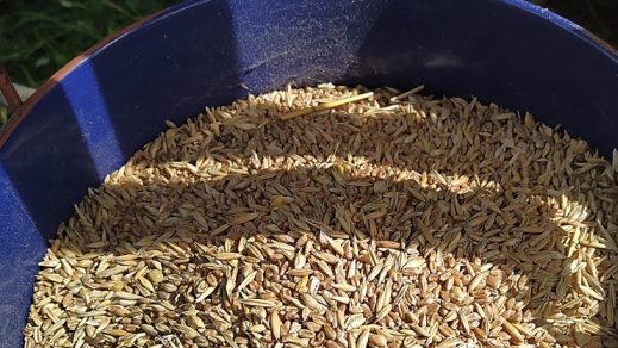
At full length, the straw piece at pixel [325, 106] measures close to 39 mm.
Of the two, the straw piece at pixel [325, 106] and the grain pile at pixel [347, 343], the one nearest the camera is the grain pile.
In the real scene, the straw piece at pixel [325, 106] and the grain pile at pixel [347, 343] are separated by 127 mm, point to point.
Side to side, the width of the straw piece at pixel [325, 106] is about 3 mm.
